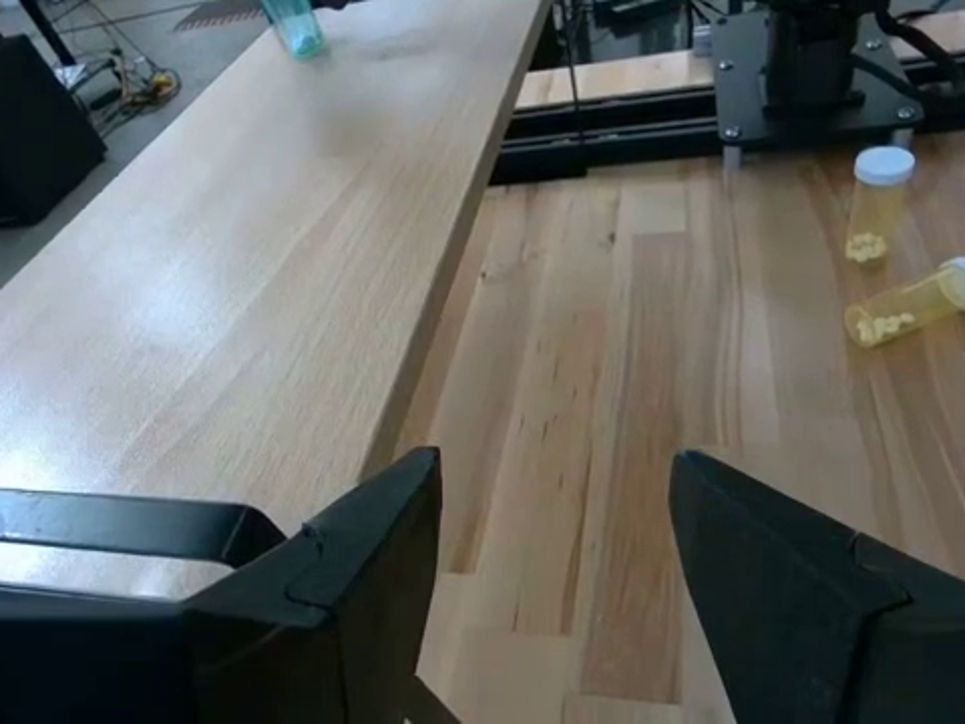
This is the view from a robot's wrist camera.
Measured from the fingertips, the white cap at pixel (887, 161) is 30.7 centimetres away.
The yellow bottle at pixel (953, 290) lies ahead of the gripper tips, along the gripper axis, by 21.4 centimetres.
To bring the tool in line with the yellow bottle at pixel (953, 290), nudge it right.
